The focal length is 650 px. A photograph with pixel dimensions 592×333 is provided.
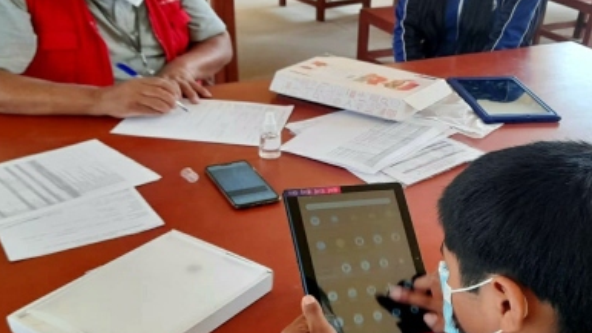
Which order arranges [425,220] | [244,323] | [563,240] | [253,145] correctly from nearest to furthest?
[563,240]
[244,323]
[425,220]
[253,145]

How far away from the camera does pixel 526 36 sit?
2093 millimetres

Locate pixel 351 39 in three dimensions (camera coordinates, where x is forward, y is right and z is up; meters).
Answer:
(3.98, 0.35, 0.79)

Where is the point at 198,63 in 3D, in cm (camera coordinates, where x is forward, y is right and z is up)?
(170, -25, 27)

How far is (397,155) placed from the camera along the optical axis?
1.21 meters

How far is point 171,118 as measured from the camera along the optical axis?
1352mm

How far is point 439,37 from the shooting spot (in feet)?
7.29

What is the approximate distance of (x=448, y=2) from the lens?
2148 mm

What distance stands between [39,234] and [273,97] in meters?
0.63

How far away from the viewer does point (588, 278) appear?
0.60 metres

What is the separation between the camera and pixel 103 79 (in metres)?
1.60

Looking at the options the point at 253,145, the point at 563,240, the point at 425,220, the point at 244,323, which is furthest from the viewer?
the point at 253,145

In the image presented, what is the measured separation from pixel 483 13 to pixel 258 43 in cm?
196

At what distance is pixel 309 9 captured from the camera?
177 inches

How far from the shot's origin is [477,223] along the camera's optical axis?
25.7 inches

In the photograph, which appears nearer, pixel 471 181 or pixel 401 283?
pixel 471 181

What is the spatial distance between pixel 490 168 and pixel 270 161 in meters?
0.60

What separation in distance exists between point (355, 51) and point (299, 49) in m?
0.32

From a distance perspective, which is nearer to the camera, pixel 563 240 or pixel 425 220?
pixel 563 240

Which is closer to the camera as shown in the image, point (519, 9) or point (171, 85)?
point (171, 85)

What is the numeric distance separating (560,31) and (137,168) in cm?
381

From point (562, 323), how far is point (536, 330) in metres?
0.03

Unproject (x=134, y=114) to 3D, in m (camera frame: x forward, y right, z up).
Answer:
(1.34, -0.32, 0.11)
